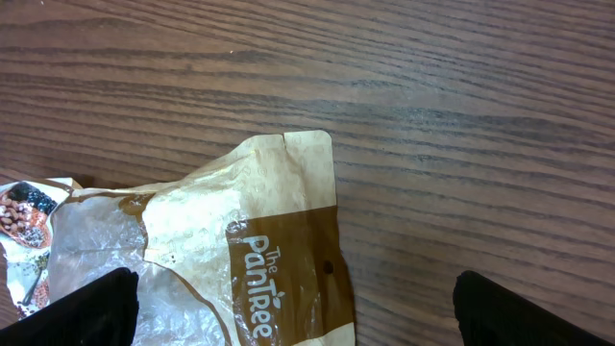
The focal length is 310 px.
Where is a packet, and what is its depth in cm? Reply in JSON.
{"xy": [225, 235], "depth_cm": 15.9}
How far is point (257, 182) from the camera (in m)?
0.162
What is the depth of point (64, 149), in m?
0.213
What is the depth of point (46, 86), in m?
0.212
